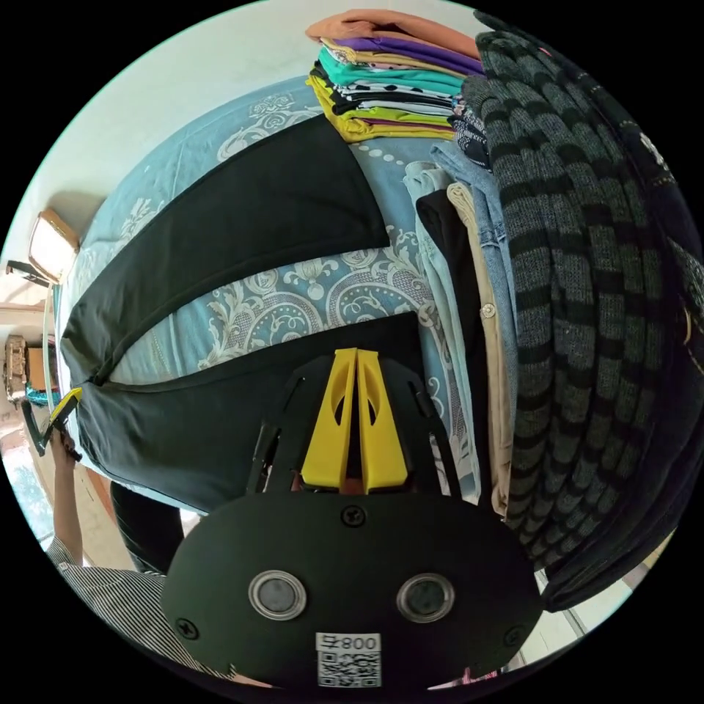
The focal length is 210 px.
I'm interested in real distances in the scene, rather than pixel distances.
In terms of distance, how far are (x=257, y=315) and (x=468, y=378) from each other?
25.5 cm

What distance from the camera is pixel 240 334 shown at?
0.799 ft

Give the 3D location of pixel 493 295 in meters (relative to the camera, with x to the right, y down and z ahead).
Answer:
(0.119, -0.054, 0.149)

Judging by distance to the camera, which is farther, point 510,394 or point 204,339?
point 204,339

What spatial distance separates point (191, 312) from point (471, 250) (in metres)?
0.36

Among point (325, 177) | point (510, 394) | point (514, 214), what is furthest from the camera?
point (325, 177)

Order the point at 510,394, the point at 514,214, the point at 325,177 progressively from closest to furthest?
the point at 514,214
the point at 510,394
the point at 325,177

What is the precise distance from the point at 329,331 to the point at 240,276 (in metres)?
0.15

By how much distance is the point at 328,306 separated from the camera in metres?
0.24

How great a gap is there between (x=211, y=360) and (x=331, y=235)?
0.23 meters

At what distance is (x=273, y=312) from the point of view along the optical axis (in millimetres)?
241

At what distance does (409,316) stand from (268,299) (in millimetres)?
174

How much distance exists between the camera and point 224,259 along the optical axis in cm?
23.9

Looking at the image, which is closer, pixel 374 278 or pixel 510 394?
pixel 510 394

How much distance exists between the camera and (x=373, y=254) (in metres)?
0.23

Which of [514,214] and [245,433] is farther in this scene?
[245,433]

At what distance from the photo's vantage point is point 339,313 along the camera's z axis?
23.6 centimetres

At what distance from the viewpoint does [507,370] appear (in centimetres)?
14.0

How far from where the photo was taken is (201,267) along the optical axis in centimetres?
24.1

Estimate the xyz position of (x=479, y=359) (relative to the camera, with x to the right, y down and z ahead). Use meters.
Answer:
(0.117, 0.001, 0.171)

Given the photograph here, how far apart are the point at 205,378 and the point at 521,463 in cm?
35.9

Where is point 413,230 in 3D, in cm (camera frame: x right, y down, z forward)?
(7.4, -16.2, 22.6)

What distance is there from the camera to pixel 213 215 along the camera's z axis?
23.7 centimetres
